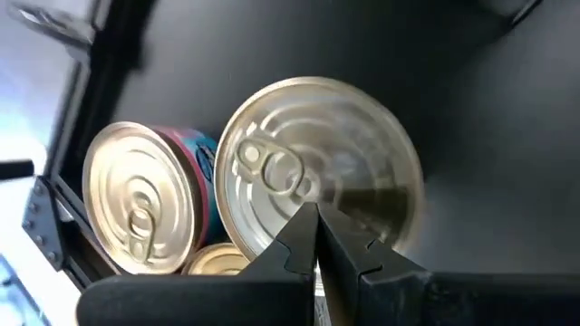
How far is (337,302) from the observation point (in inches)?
3.00

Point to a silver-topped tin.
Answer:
(321, 167)

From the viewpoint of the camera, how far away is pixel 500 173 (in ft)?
0.409

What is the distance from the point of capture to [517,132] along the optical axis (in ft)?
0.394

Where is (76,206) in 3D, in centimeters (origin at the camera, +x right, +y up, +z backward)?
(-16.7, -3.2, -22.6)

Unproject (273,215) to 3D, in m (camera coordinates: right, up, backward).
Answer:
(-0.007, -0.019, -0.116)

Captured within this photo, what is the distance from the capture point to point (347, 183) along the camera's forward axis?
0.108m

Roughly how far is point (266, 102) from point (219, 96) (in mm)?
82

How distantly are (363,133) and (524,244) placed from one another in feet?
0.289

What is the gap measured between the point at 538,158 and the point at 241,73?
15.1 cm

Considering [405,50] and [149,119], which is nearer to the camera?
[405,50]

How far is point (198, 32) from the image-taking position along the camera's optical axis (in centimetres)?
18.3

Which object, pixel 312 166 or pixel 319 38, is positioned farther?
pixel 319 38

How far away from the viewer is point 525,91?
0.384 ft

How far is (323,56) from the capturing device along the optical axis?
15.1 centimetres

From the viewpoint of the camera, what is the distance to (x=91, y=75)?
0.206 meters

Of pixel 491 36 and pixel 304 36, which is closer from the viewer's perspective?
pixel 491 36

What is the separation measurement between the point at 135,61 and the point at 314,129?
0.169 meters
